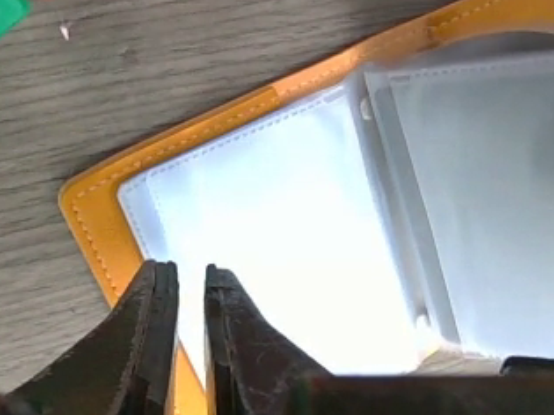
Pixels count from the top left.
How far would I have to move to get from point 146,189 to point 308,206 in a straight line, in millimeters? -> My estimate is 43mm.
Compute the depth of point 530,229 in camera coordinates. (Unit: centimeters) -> Maybe 17.2cm.
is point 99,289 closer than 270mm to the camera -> Yep
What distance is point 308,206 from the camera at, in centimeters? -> 17.9cm.
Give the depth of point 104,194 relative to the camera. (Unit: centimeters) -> About 15.9cm.
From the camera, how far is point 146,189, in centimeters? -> Maybe 16.1cm.
